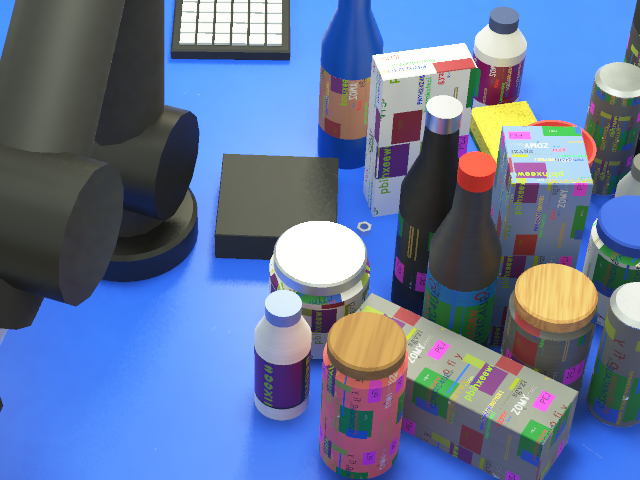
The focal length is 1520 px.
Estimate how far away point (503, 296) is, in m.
1.325
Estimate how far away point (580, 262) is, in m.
1.453
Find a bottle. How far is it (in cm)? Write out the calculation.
Location: (465, 255)
Edge pixels: (431, 241), (501, 252)
Size in the image = sqrt((501 - 431)**2 + (252 - 241)**2) = 71 px
Actual size ~ 5.9 cm
Distance from the camera = focal length * actual size / size in the image = 1520 * 5.9 / 71 = 126.3 cm
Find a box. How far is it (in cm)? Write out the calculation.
Location: (537, 205)
Edge pixels: (498, 235), (581, 237)
Size in the image = sqrt((581 - 498)**2 + (237 - 235)**2) = 83 px
Actual size ~ 6.9 cm
Distance from the camera = focal length * actual size / size in the image = 1520 * 6.9 / 83 = 126.4 cm
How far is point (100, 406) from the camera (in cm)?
131.1
